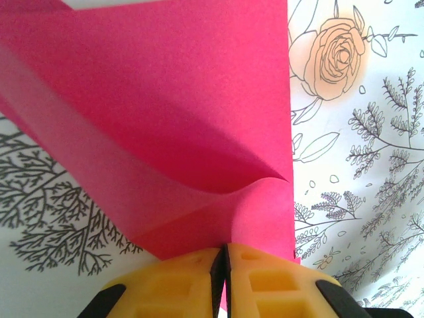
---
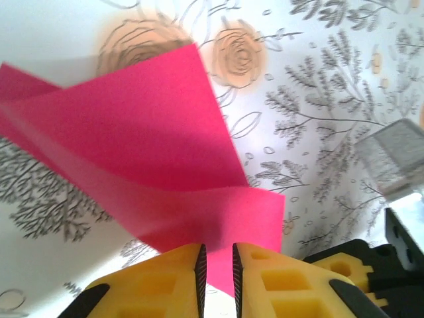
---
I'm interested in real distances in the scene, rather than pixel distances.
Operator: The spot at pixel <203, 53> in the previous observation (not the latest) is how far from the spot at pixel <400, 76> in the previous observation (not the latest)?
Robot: 9.1 cm.
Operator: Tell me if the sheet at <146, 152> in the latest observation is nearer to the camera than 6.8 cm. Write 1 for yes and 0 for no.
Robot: 0
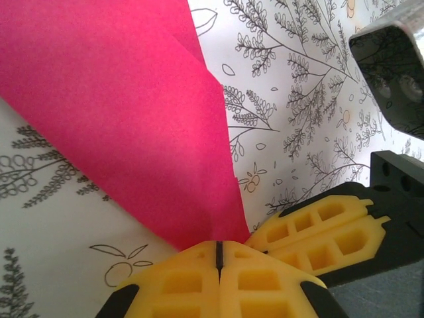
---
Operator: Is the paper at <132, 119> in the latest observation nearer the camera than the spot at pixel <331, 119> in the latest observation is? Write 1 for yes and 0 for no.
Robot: 1
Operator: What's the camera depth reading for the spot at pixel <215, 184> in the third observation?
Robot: 9.7 cm.
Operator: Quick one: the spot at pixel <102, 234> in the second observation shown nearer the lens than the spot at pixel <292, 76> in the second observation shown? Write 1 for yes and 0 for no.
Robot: 1
